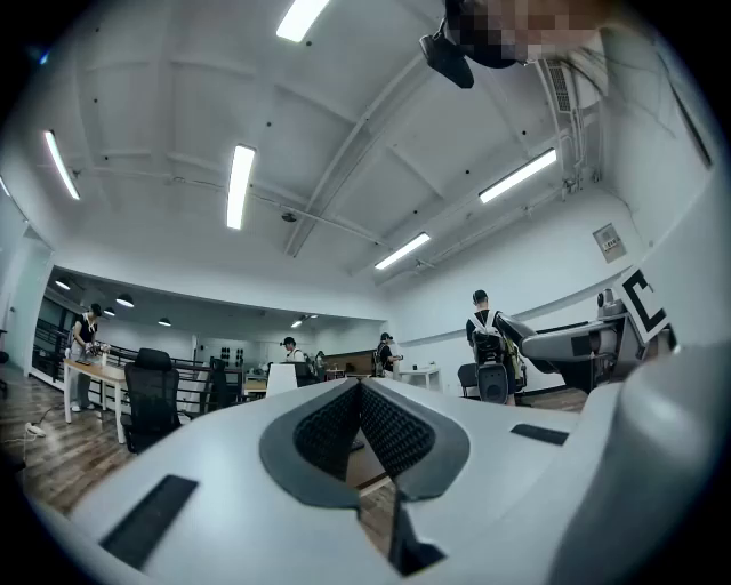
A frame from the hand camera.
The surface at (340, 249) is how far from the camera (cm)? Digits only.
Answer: 400.7
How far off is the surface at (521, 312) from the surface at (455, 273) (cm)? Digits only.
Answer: 168.0
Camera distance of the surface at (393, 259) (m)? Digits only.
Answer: 3.284
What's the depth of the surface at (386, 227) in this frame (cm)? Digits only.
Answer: 345.5
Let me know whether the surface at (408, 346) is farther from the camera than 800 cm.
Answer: No.
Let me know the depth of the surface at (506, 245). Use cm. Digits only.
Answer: 293.1
